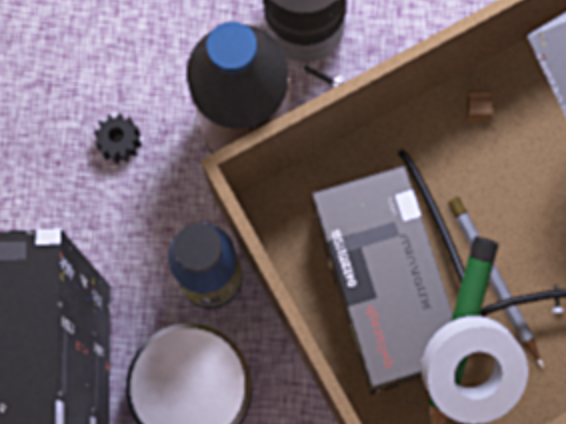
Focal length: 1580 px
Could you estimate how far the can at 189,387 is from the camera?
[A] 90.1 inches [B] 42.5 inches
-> B
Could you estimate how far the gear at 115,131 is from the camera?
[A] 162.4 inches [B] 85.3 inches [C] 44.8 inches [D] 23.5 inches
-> C
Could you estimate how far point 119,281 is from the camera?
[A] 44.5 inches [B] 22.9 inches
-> A
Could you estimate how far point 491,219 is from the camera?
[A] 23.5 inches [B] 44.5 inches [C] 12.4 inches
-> B
